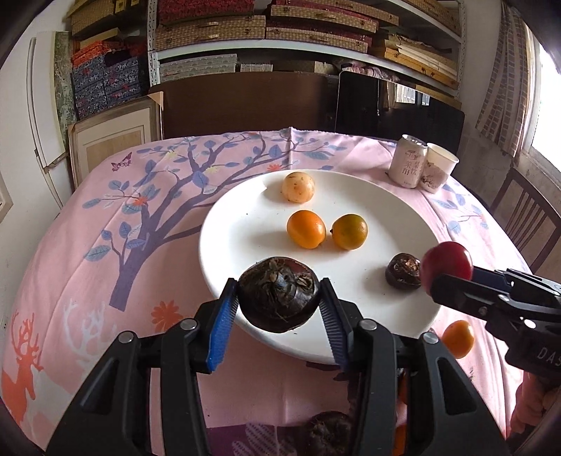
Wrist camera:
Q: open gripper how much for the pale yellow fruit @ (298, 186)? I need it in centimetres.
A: 4.1 centimetres
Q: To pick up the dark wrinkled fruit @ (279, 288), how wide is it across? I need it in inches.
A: 1.6 inches
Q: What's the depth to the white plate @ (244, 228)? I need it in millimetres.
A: 239 millimetres
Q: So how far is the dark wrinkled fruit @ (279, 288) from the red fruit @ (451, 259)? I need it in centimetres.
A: 10.7 centimetres
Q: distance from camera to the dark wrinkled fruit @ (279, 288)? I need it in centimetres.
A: 9.8 centimetres
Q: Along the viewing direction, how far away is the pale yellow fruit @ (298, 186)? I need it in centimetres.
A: 26.3 centimetres
